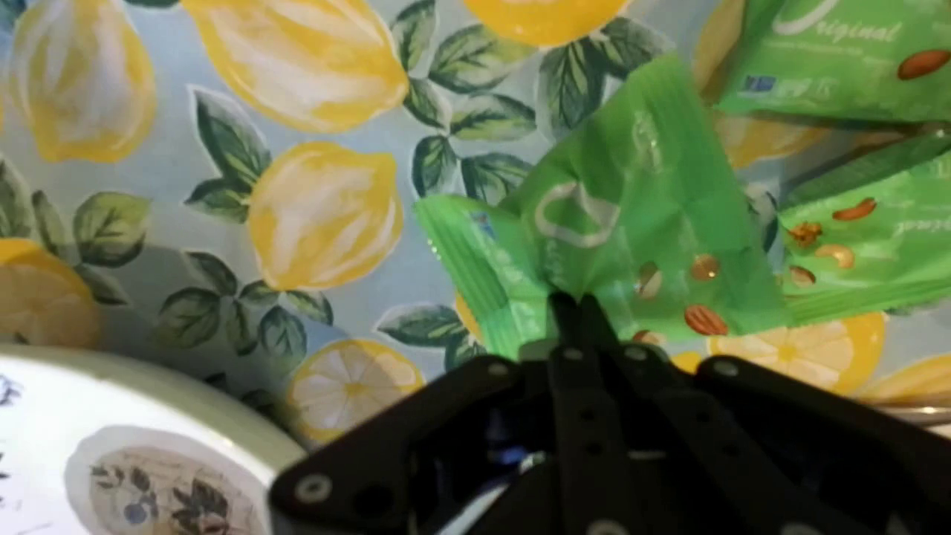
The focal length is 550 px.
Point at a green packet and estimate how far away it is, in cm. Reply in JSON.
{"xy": [836, 58], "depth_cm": 18.5}
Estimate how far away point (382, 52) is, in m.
0.222
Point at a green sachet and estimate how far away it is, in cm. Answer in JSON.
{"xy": [866, 216], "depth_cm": 19.8}
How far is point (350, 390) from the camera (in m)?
0.304
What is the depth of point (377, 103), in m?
0.232
